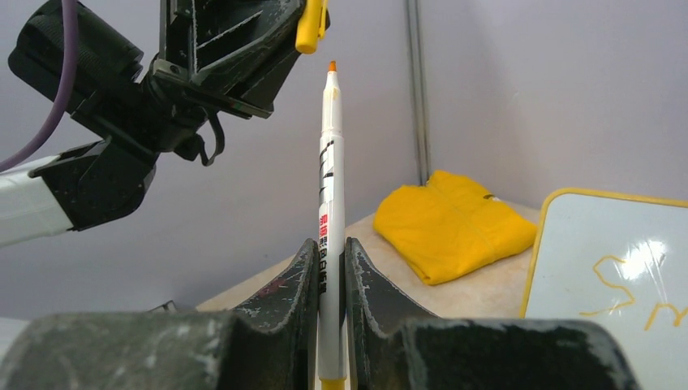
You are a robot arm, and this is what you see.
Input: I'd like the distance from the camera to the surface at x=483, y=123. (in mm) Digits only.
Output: 835
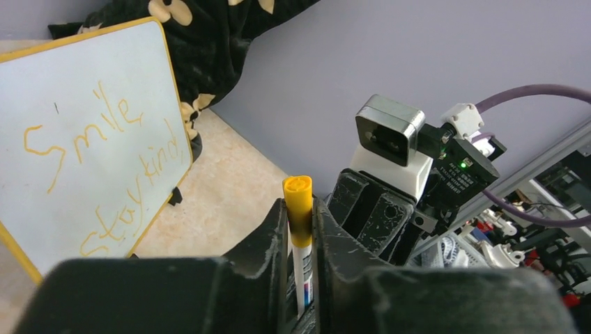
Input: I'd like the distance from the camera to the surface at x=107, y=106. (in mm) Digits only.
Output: 365
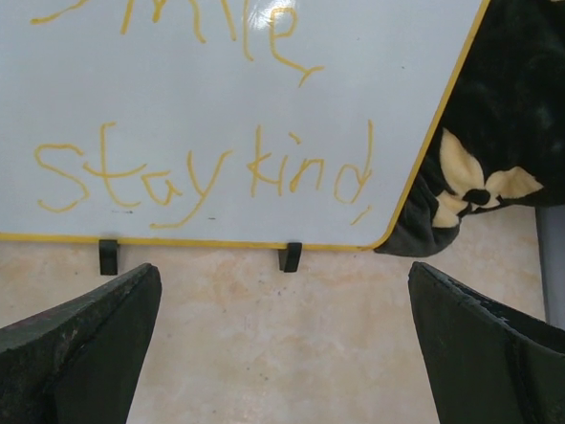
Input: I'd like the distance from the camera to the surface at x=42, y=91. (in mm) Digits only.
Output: 260
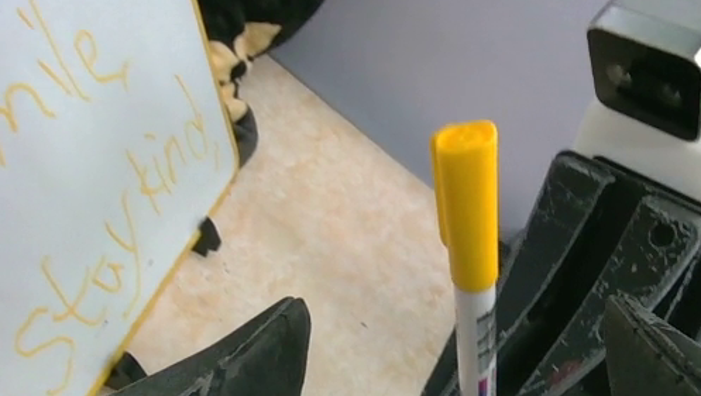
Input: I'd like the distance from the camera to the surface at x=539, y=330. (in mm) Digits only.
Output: 191
